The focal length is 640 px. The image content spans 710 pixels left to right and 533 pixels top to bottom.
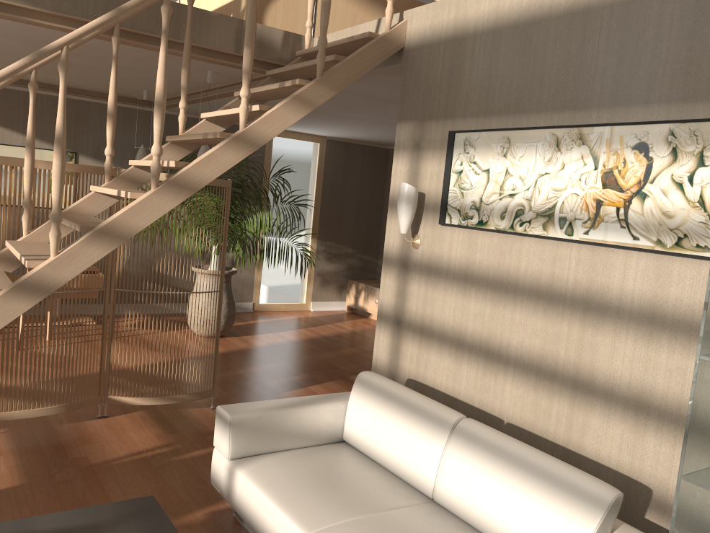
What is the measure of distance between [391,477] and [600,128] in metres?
1.72

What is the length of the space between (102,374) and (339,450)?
6.40ft

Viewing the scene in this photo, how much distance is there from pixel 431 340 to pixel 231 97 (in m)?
3.42

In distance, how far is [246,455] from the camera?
9.57ft

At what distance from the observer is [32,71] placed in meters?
3.48

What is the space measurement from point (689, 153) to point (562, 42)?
2.63 ft

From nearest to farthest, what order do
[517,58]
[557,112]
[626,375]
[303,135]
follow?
[626,375] < [557,112] < [517,58] < [303,135]

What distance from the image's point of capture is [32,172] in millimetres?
3544

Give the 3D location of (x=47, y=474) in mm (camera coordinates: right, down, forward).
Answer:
(-1617, 1097, 3371)

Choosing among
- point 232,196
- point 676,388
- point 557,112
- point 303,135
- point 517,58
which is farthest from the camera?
point 303,135

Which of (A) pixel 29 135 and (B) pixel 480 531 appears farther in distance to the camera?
(A) pixel 29 135

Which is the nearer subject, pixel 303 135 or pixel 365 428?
pixel 365 428

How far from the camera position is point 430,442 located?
270 centimetres

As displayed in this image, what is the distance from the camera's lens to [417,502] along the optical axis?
2614mm

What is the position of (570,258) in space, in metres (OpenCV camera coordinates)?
(0.91, -0.03, 2.71)

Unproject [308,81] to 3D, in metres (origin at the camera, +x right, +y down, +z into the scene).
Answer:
(-0.25, -1.00, 3.44)

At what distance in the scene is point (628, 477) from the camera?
97.2 inches

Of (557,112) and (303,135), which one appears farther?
(303,135)

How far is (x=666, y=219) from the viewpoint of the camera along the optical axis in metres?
2.35

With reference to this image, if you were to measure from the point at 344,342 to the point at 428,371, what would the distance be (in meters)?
3.77

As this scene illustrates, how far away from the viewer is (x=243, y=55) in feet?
10.4

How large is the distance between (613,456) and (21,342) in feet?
10.7

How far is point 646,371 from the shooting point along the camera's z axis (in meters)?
2.42
